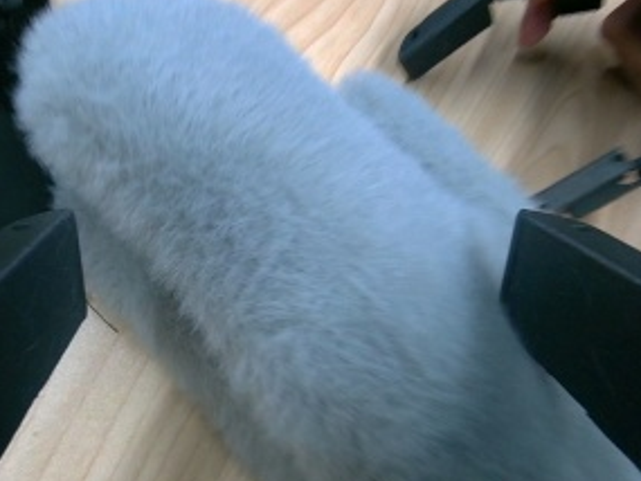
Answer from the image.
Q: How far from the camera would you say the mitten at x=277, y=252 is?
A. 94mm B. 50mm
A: A
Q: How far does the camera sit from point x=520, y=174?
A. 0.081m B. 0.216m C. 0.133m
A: B
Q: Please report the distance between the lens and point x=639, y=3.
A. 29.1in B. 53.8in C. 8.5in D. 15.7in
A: C
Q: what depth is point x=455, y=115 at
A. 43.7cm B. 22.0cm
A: B
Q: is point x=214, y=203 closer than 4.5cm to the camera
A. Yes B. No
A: B
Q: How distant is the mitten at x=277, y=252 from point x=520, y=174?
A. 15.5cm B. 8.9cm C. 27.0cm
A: A
